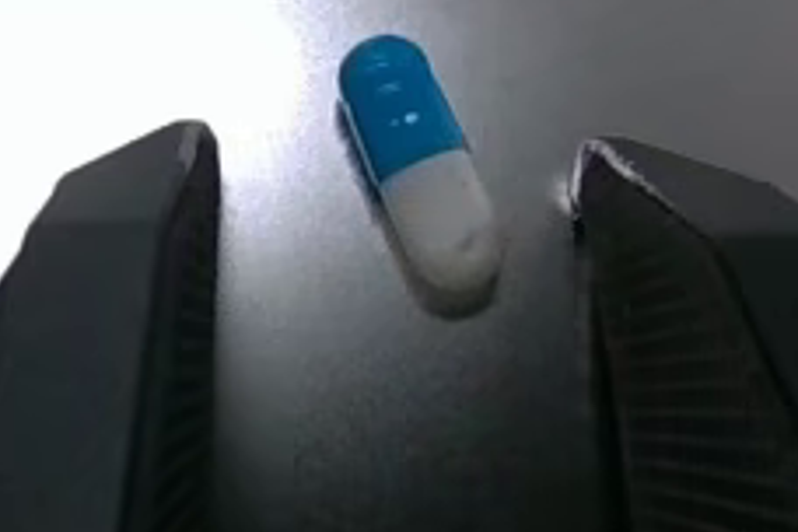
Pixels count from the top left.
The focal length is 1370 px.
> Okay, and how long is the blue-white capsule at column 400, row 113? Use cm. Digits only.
2.1
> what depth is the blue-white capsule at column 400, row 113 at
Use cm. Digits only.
10.1
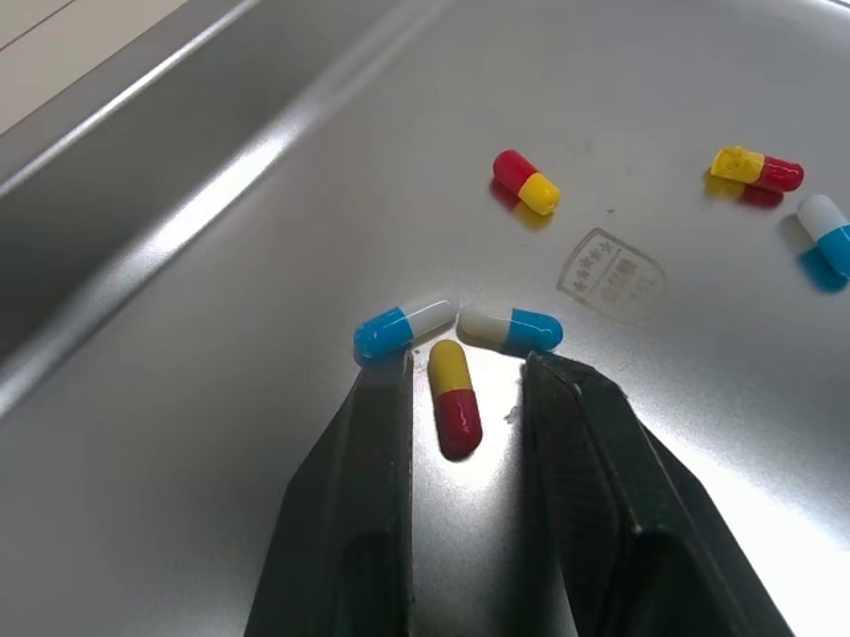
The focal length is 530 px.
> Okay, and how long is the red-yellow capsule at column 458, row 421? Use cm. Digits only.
2.3
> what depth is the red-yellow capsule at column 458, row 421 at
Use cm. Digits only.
9.6
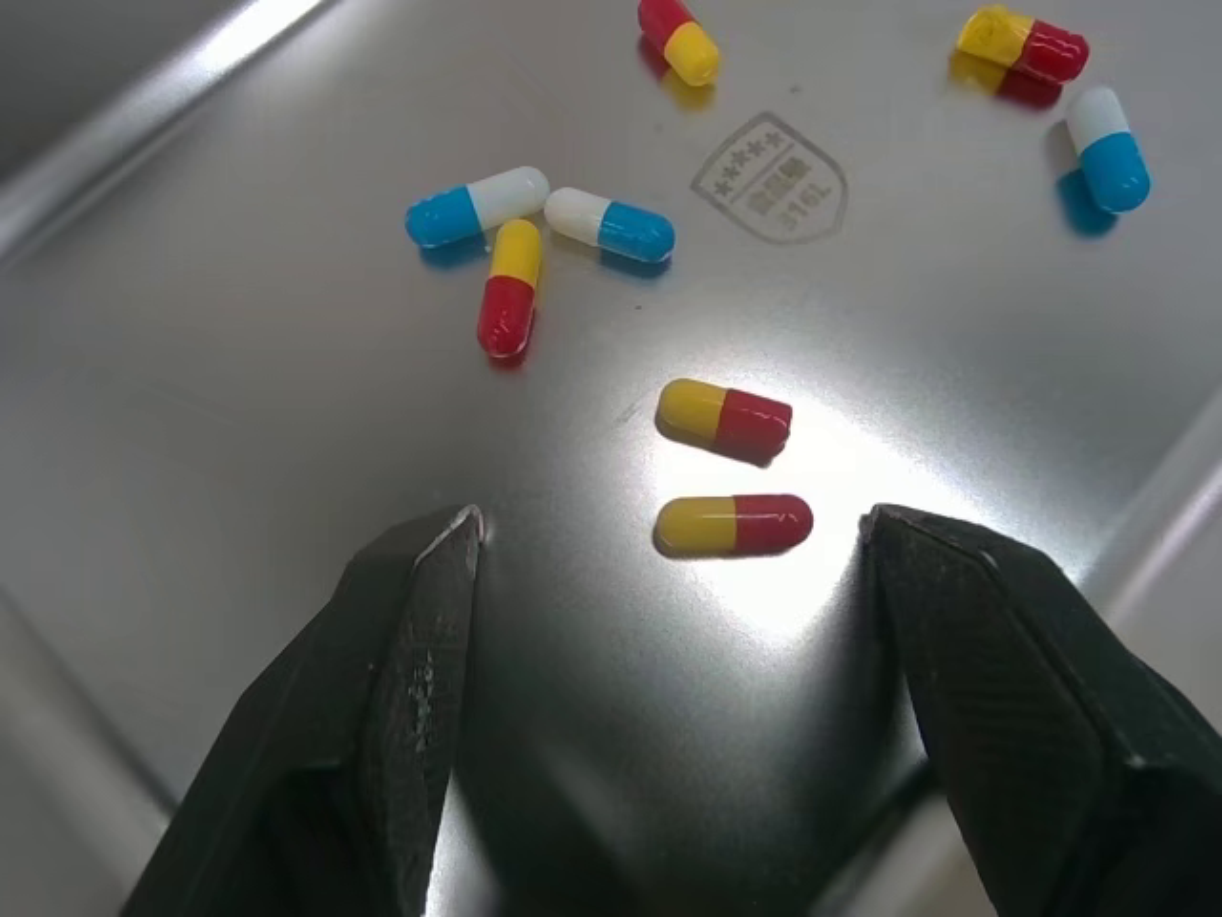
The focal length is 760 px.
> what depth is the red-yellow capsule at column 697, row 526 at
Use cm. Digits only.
10.2
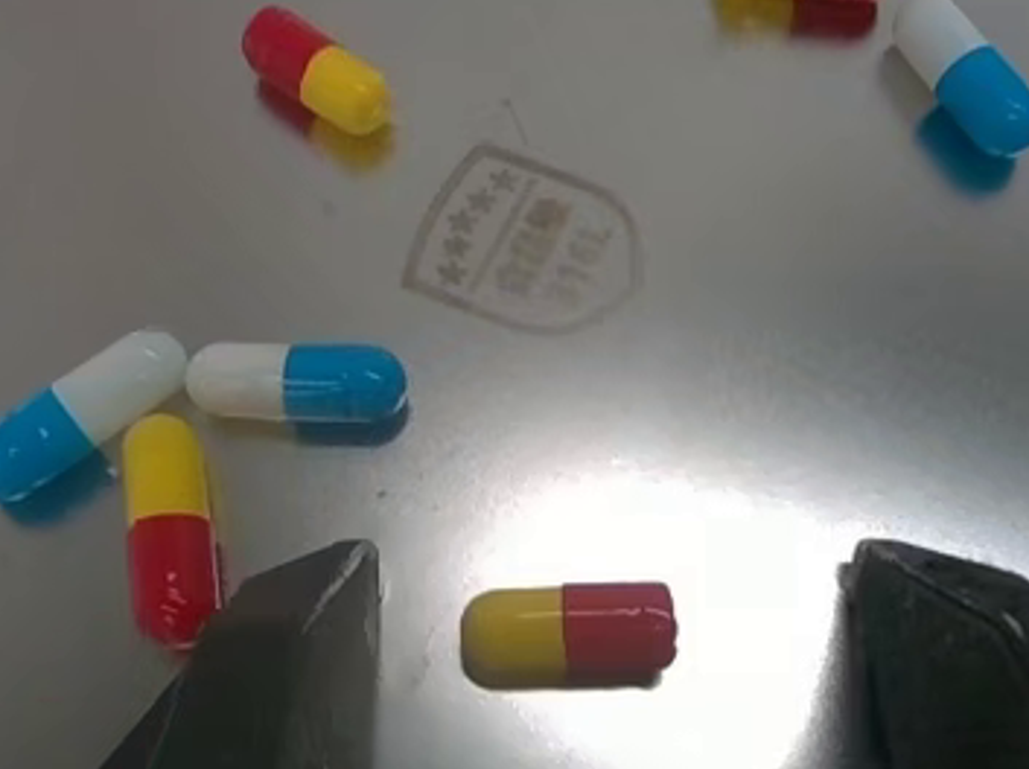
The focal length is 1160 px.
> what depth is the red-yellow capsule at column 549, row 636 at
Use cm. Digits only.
10.0
